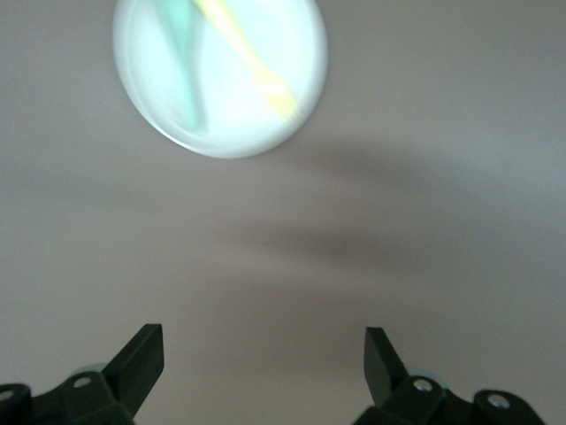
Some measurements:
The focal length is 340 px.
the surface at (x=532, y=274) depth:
16 inches.
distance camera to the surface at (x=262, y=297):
16 inches.
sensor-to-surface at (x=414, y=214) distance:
15 inches.
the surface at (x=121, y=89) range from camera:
14 inches.
